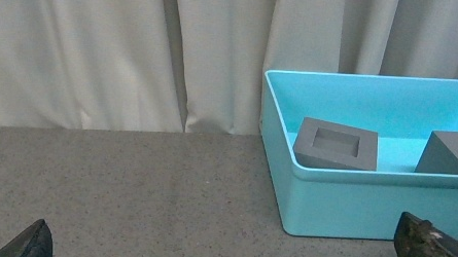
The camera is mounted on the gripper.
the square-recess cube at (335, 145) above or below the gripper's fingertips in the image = above
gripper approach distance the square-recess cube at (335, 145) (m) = 0.351
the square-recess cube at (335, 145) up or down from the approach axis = down
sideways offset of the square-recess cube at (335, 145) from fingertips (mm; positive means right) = +177
